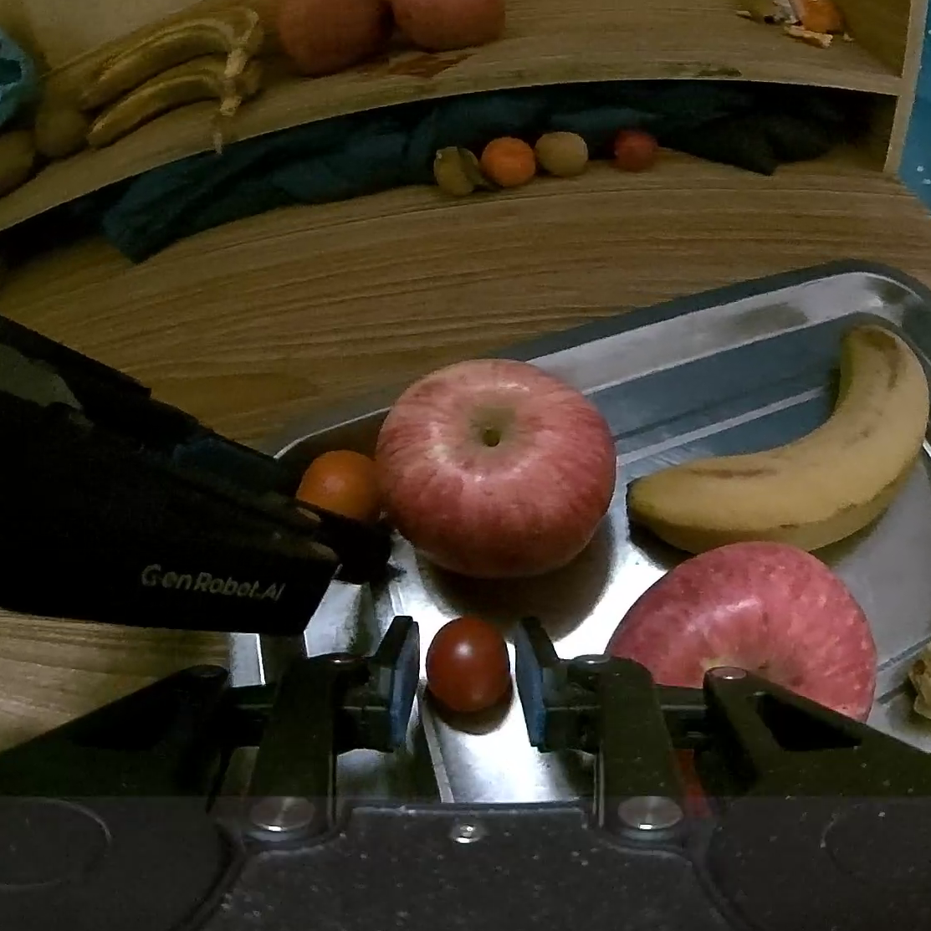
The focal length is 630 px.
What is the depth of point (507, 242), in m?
0.29
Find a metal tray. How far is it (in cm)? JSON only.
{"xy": [779, 308], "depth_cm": 22.5}
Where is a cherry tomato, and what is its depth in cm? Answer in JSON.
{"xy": [467, 663], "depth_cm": 15.1}
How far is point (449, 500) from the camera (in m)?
0.16
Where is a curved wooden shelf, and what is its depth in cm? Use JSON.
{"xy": [627, 65], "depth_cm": 26.7}
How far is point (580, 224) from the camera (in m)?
0.29
